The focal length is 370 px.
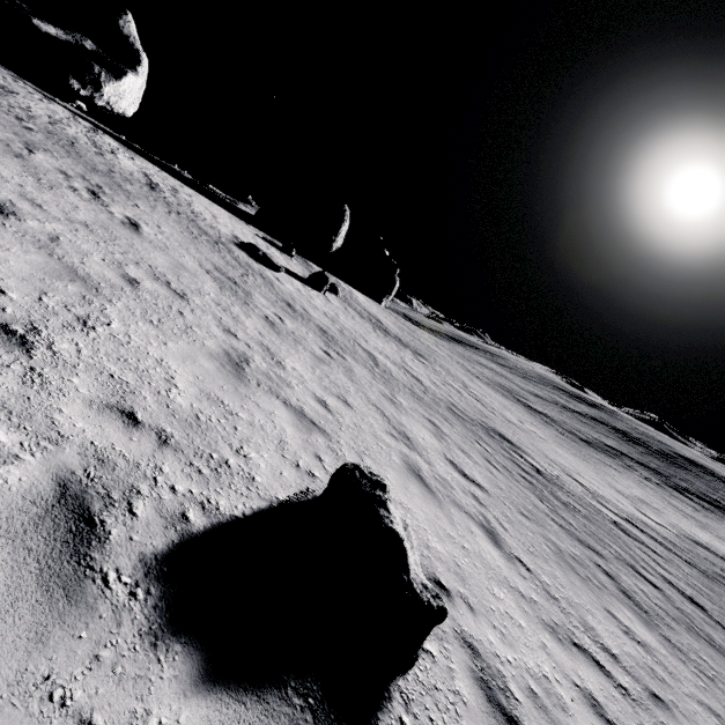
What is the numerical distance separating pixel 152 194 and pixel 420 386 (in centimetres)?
1389

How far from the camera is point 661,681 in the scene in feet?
19.7

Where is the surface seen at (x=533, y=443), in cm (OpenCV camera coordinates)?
(1021, 484, 2200)

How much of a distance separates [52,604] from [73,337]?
3.18 meters

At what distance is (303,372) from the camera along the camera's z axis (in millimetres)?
8478

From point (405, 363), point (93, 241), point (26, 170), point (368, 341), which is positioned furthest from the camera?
point (405, 363)

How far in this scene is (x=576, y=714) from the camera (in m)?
4.15

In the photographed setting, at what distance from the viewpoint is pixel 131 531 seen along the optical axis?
9.14ft

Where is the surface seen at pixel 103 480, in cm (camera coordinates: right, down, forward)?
(-211, 96, 301)

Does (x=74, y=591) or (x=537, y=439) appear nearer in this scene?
(x=74, y=591)

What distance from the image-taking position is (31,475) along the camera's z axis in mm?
2678

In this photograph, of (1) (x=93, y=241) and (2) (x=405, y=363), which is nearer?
(1) (x=93, y=241)

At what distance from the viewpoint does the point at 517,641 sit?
183 inches

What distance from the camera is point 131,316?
18.4 ft

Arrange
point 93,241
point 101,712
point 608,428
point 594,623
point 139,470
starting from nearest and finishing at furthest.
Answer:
point 101,712, point 139,470, point 594,623, point 93,241, point 608,428

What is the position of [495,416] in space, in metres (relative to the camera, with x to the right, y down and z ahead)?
(8.35, 3.43, 23.17)

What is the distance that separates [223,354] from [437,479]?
507cm

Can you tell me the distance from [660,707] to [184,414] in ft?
25.7

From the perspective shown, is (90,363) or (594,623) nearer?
(90,363)

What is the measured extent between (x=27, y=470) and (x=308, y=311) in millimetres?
13417

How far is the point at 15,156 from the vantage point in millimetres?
8440

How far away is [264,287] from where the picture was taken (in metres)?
14.1

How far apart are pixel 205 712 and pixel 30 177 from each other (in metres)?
10.3
